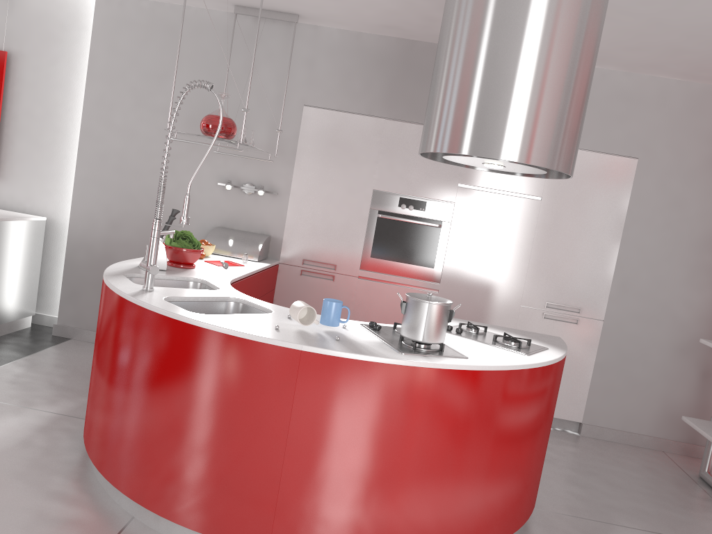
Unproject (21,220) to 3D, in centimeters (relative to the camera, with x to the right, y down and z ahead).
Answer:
(-247, -34, 456)

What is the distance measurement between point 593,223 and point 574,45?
2.33 m

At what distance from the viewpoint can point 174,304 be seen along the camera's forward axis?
8.67ft

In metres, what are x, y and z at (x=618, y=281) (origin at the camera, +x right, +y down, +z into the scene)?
(1.88, 0.11, 4.41)

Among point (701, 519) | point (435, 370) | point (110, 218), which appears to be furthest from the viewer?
point (110, 218)

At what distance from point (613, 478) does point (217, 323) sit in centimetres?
281

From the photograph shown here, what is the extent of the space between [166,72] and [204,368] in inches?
119

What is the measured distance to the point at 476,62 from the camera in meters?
2.32

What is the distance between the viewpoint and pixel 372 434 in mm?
2224

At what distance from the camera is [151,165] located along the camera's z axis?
15.1 feet

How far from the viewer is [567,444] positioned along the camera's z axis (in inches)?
168

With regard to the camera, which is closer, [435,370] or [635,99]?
[435,370]

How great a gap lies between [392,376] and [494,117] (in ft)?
3.36

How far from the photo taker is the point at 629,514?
3.32 meters

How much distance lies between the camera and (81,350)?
453cm

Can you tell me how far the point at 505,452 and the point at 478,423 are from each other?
0.24 metres

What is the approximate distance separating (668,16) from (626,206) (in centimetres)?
151

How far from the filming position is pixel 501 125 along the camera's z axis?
90.1 inches

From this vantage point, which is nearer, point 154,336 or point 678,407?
point 154,336

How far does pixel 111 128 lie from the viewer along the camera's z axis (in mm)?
4611

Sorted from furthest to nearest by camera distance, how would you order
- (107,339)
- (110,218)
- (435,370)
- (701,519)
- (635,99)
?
(110,218)
(635,99)
(701,519)
(107,339)
(435,370)

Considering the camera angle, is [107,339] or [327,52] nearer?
[107,339]

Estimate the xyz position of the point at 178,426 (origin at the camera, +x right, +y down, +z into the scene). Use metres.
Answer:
(-0.67, 0.60, 2.33)
